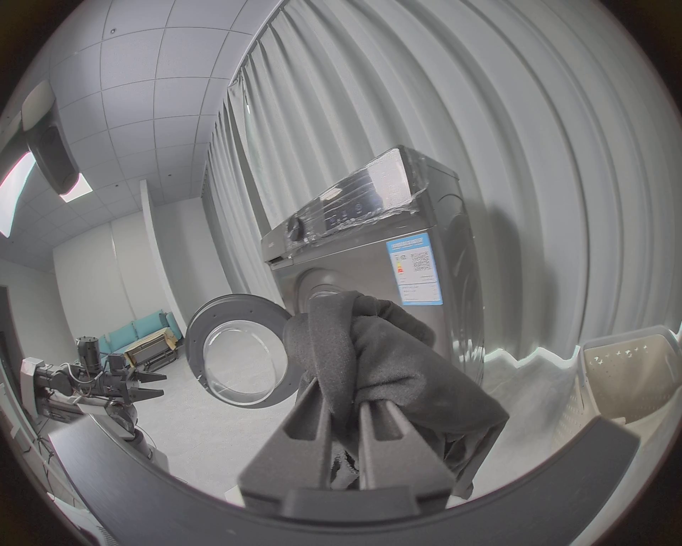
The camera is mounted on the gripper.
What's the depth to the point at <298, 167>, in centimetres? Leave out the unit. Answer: 113
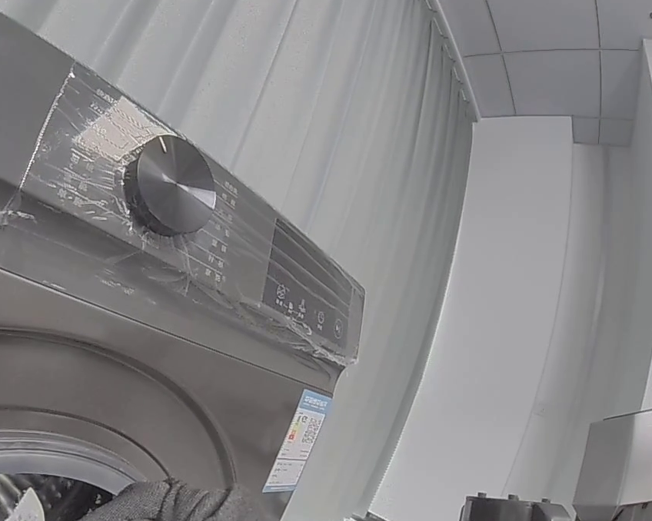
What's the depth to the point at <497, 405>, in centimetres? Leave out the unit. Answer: 232
